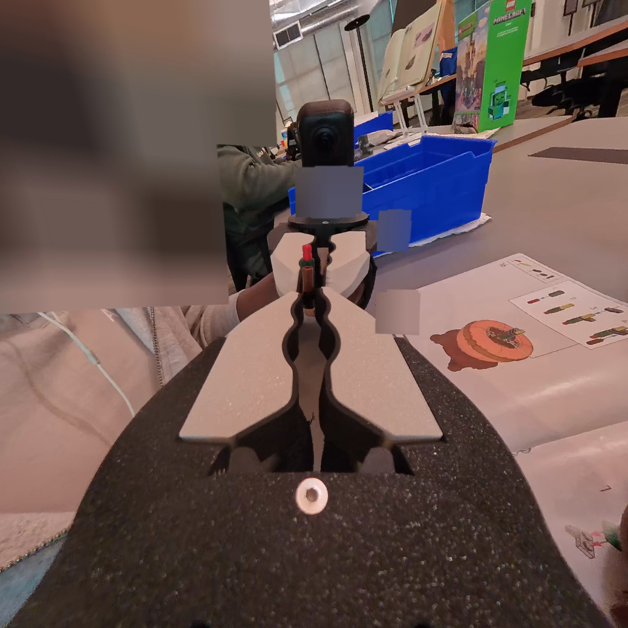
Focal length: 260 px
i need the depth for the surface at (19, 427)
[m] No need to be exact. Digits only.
0.16
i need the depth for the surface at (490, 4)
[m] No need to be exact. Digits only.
0.60
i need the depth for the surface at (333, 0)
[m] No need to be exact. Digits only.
4.69
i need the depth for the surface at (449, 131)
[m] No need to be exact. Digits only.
0.93
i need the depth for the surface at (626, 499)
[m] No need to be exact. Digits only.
0.13
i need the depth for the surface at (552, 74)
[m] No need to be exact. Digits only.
1.64
